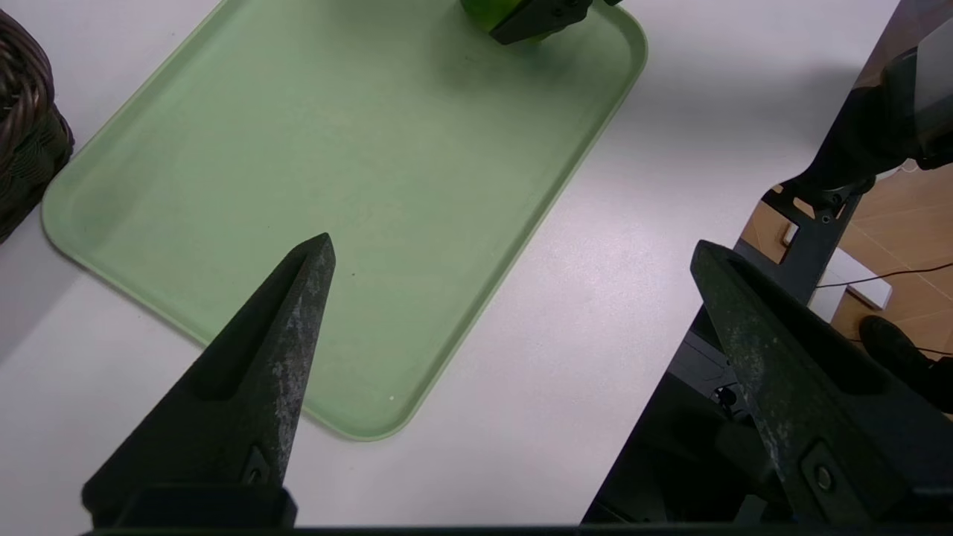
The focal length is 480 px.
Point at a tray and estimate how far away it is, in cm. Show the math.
Position in the image: (342, 117)
Edges: (194, 33), (519, 249)
Size in the image = √((519 − 194)² + (249 − 33)²) = 390 px
Physical size ≈ 27.3 cm
Distance from the camera = focal length × physical size / size in the image = 480 × 27.3 / 390 = 33.6 cm
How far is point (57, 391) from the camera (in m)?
0.293
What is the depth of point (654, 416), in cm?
41.9
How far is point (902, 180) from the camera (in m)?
1.285
